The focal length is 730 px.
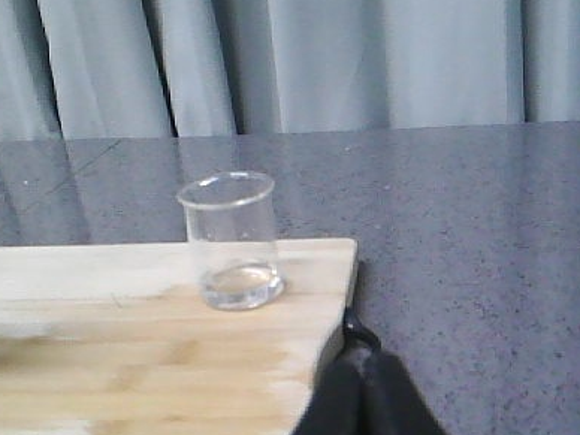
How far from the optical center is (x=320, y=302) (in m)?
0.377

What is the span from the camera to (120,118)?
786mm

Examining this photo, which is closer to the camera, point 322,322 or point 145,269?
point 322,322

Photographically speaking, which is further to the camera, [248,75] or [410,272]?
[248,75]

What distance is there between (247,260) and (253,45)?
42.7cm

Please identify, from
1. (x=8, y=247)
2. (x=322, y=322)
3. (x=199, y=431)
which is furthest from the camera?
(x=8, y=247)

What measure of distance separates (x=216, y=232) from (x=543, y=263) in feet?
0.654

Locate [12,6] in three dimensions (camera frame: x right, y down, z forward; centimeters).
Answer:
(-26.9, -20.6, 75.4)

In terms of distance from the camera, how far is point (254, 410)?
11.78 inches

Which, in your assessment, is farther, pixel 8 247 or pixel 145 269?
pixel 8 247

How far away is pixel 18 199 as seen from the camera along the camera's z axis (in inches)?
25.06

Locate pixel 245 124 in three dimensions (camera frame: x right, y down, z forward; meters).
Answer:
(-0.046, -0.098, 0.780)

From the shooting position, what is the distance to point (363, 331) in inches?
14.18

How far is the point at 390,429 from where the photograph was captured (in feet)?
0.291

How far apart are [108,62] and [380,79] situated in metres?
0.273

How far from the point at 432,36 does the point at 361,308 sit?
0.392 metres

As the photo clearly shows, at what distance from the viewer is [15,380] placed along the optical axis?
343 mm

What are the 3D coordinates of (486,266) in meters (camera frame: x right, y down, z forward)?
(0.118, 0.030, 0.432)

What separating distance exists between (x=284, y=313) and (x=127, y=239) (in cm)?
19.9

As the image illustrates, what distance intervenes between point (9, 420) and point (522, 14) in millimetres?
571

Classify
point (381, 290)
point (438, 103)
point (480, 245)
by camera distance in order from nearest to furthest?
point (381, 290) → point (480, 245) → point (438, 103)

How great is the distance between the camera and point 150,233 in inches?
21.16

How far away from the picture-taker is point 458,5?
685 mm
